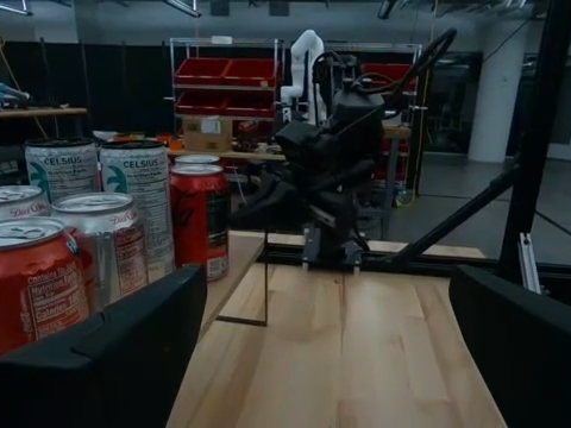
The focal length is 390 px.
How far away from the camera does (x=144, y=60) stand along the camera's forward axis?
13.334 ft

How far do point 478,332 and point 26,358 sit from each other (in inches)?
3.65

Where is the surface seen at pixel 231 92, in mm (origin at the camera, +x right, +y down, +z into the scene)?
(-517, -1173, 3730)

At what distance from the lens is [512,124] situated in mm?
5109

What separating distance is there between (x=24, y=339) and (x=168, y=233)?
15.8 cm

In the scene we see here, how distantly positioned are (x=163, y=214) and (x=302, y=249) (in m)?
0.536

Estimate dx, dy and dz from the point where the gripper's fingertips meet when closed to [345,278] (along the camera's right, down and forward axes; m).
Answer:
(0.108, 0.111, 0.663)

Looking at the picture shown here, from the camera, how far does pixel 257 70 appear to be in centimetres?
369.6

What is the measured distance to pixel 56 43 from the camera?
4370mm

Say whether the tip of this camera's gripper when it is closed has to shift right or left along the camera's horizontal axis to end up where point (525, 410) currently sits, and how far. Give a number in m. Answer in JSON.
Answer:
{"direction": "right", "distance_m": 0.036}

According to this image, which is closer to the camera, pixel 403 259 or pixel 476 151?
pixel 403 259

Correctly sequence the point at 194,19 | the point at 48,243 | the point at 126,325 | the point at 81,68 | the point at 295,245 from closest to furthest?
the point at 126,325 → the point at 48,243 → the point at 295,245 → the point at 81,68 → the point at 194,19

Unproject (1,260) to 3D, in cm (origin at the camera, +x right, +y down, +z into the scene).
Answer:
(-15.0, 2.5, 20.7)

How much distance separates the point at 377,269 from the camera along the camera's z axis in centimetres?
80.5

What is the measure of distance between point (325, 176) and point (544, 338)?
0.390m

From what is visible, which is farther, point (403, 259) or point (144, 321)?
point (403, 259)

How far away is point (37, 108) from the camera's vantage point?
11.130 ft

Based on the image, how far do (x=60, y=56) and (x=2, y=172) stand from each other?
191.7cm

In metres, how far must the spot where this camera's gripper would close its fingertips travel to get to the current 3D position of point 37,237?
0.190

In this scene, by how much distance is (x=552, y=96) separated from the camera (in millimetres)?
650

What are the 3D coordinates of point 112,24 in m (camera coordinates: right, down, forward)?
(-2.147, -2.359, 4.839)

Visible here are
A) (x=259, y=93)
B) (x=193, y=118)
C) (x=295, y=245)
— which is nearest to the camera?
(x=295, y=245)

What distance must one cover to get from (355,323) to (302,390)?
174mm

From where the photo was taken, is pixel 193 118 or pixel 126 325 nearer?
pixel 126 325

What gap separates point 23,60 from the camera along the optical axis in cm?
441.5

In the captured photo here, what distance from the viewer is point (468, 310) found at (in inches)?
3.82

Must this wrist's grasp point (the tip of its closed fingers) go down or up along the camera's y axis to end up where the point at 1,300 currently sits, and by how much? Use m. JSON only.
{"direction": "down", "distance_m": 0.025}
